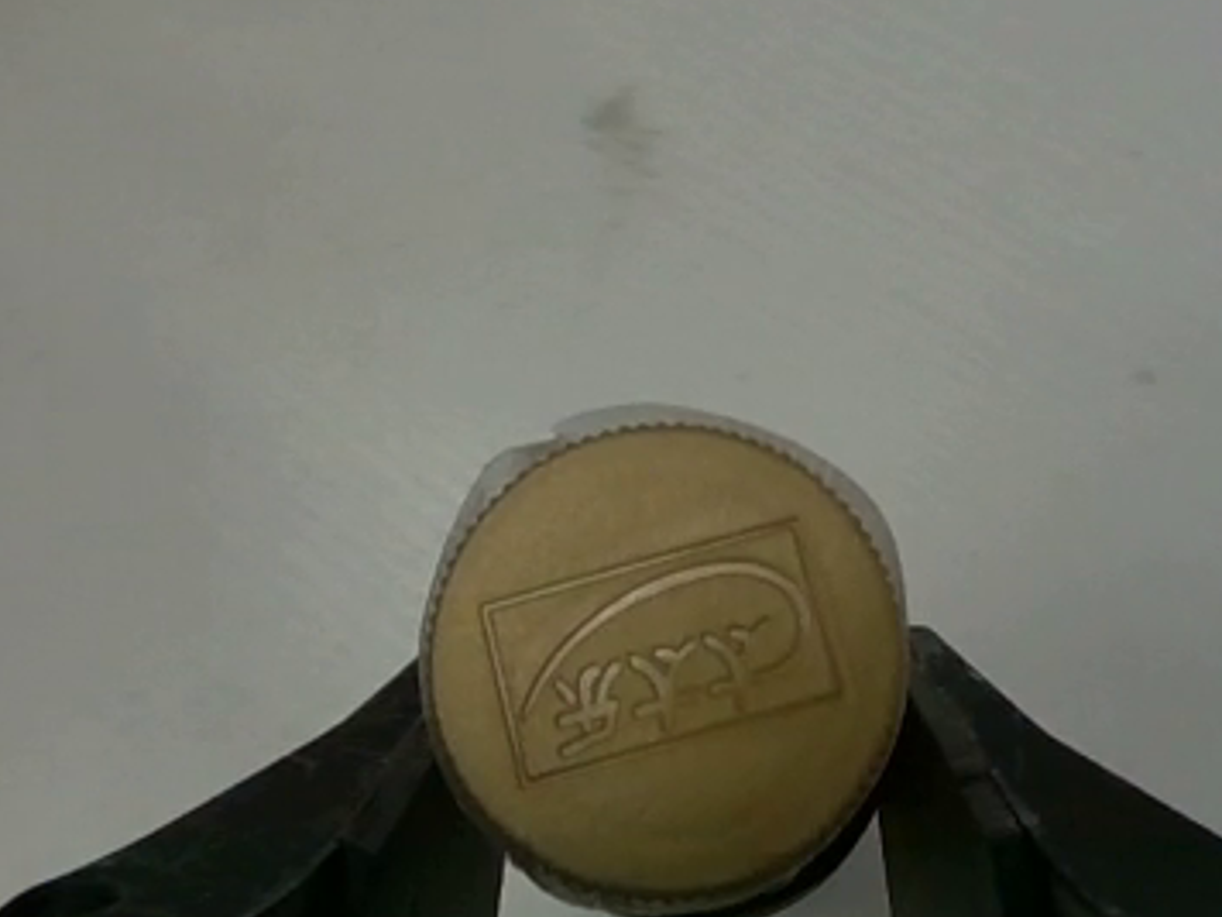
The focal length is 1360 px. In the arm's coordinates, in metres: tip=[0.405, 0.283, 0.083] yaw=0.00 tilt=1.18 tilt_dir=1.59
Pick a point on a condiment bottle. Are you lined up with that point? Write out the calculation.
Condiment bottle: at (664, 671)
Where the gripper would land if lowered vertically: (691, 651)
Offset right in the image ≈ 0.002 m
Offset up in the image ≈ -0.011 m
Image right, in the arm's axes = (cos(yaw), sin(yaw)) = (cos(0.00), sin(0.00)) = (1.000, 0.000)
Image up, in the arm's axes = (-sin(yaw), cos(yaw)) = (0.000, 1.000)
Move = offset right × image right + offset up × image up = 0.002 × (1.000, 0.000) + (-0.011) × (0.000, 1.000) = (0.002, -0.011) m
Target = tip + move = (0.405, 0.283) + (0.002, -0.011) = (0.407, 0.272) m
Length of the move = √(0.002² + (-0.011)²) = 0.011 m
Lined up (within 0.02 m)? 0.011 < 0.02, so yes
